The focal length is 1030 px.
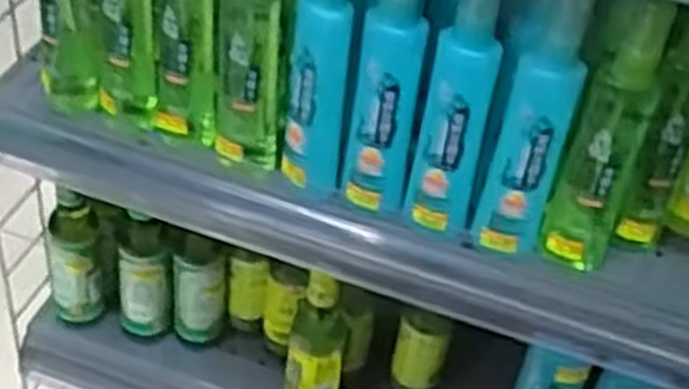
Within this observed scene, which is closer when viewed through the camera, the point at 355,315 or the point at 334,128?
the point at 334,128

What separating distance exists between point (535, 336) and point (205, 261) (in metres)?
0.257

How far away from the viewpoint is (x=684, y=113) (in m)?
0.547

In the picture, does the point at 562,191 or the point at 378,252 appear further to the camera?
the point at 378,252

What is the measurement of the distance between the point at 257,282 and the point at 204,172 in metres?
0.164

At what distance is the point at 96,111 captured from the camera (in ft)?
2.143

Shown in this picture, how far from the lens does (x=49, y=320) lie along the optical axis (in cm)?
82.6

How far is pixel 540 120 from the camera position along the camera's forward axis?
0.527 metres

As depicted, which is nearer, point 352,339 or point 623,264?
point 623,264

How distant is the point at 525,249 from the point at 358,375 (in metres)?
0.236

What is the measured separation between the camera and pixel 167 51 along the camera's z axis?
0.596m

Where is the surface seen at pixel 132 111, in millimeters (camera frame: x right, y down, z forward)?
(-133, -52, 640)

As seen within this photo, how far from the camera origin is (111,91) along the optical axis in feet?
2.063

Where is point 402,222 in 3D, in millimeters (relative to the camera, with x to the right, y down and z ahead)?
(34, 17, 608)

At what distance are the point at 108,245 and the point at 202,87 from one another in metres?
0.231

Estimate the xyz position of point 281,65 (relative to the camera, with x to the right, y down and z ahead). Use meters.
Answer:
(-0.037, -0.075, 0.592)

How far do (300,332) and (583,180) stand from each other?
0.250 m

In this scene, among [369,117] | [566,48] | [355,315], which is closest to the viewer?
[566,48]

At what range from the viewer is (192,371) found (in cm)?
83.4

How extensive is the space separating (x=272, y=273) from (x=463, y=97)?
0.928 ft

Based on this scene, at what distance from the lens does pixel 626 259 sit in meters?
0.613

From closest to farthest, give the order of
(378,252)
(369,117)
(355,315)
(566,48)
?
1. (566,48)
2. (369,117)
3. (378,252)
4. (355,315)

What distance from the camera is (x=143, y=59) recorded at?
60.7 cm
